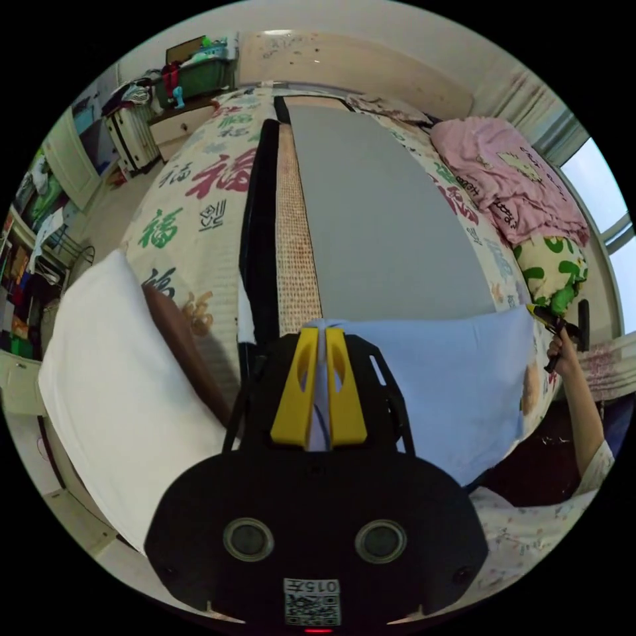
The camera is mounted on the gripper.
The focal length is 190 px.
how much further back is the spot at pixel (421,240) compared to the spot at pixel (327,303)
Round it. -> About 0.07 meters further away.
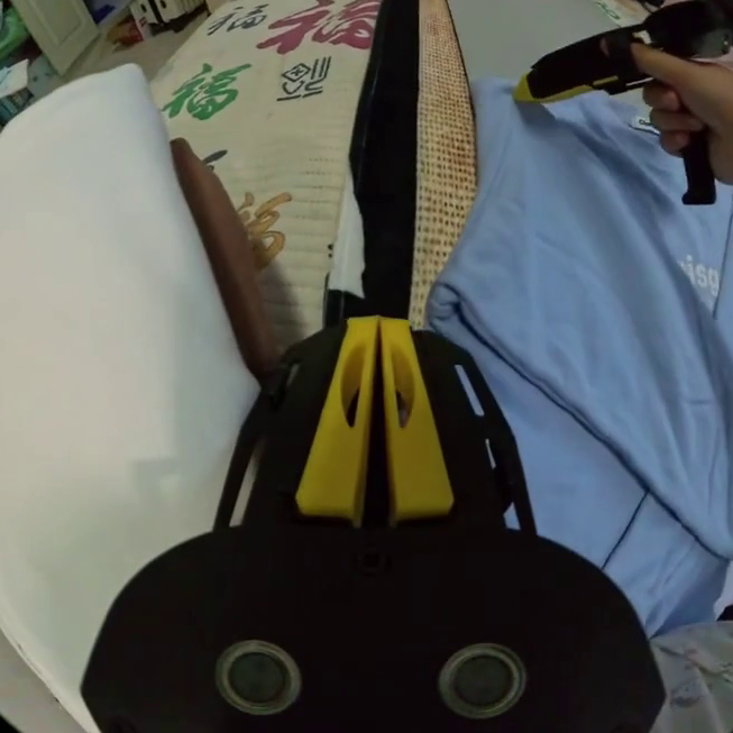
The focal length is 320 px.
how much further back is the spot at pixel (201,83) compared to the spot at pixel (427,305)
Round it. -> About 0.04 meters further away.
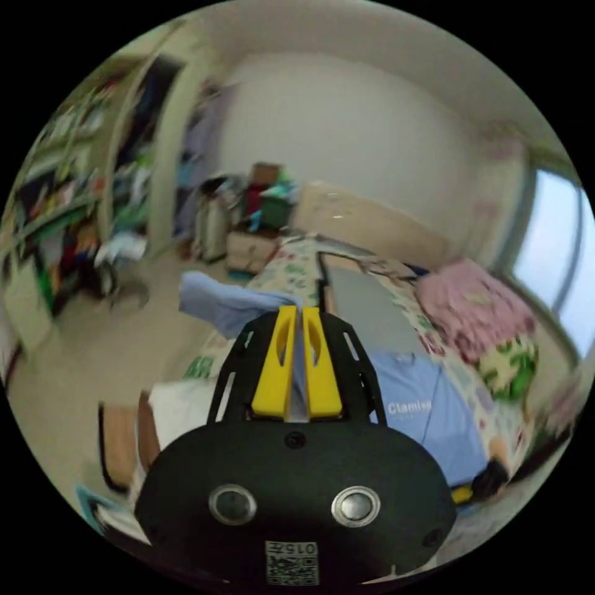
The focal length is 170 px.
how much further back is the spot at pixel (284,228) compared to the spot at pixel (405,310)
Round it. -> About 0.76 meters further away.
